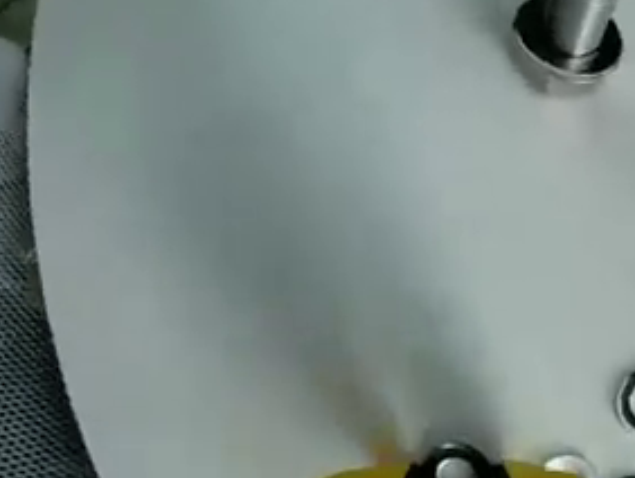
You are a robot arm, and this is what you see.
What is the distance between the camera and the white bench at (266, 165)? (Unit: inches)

5.9 inches.

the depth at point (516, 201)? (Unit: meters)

0.126 meters.

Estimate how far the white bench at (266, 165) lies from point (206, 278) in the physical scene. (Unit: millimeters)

40 millimeters.

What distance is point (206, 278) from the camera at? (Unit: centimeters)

14.5 centimeters.

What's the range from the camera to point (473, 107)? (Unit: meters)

0.138 meters.

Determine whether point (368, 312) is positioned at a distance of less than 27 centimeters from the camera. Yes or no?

Yes.

